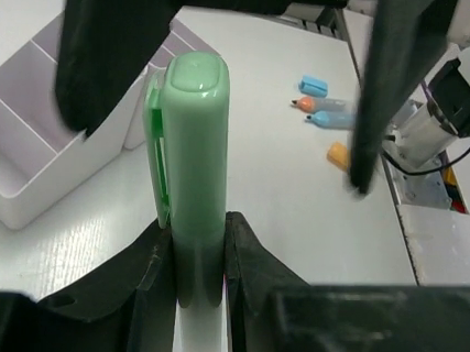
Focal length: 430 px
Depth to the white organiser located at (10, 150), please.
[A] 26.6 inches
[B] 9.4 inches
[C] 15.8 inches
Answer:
[C]
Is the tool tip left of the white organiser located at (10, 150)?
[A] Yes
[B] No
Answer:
[B]
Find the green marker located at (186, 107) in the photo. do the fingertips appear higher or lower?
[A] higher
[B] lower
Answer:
[B]
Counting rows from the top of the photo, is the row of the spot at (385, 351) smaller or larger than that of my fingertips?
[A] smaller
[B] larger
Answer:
[B]
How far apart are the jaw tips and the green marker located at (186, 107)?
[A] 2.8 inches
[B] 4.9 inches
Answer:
[A]
